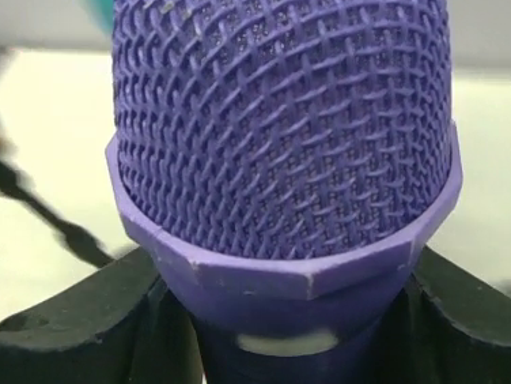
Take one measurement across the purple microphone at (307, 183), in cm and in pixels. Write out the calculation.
Actual size ≈ 4.7 cm
Edge pixels: (113, 183), (461, 183)
Size in the image = 461 − 113 = 348 px
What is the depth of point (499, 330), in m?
0.069
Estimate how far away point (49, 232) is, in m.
0.722
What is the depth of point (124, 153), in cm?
7.6
